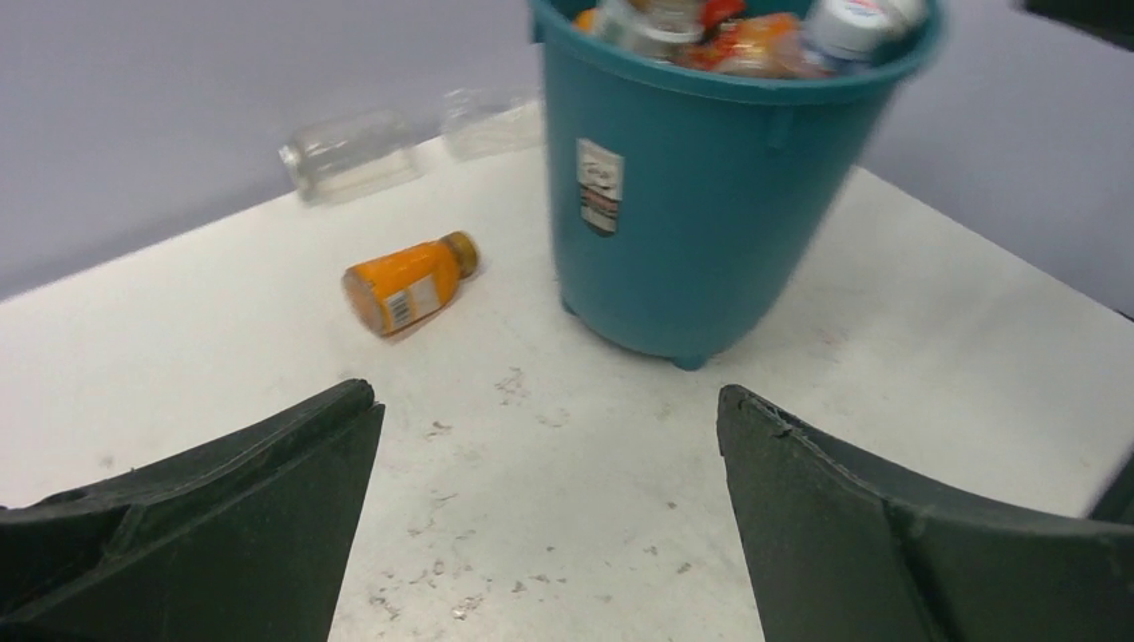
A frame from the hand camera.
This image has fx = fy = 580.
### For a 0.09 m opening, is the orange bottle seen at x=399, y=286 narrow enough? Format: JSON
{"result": true}

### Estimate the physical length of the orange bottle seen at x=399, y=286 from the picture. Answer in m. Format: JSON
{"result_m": 0.118}

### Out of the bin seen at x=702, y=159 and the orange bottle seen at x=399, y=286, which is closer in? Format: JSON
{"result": "bin"}

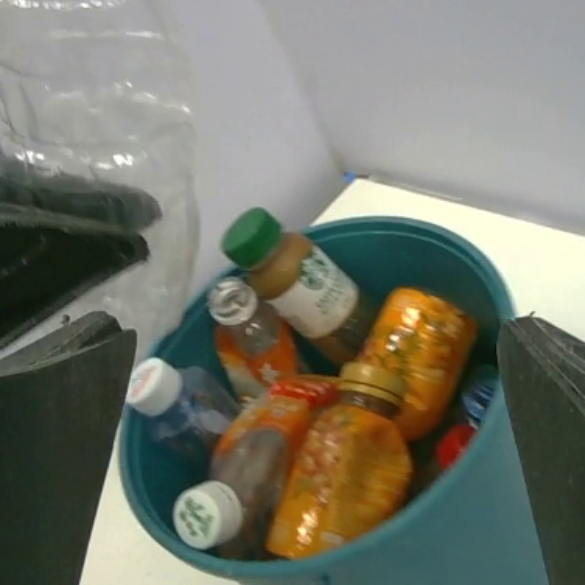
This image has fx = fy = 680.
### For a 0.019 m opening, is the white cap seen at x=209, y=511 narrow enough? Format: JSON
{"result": false}

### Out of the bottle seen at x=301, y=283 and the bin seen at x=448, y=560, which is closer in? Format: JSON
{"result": "bin"}

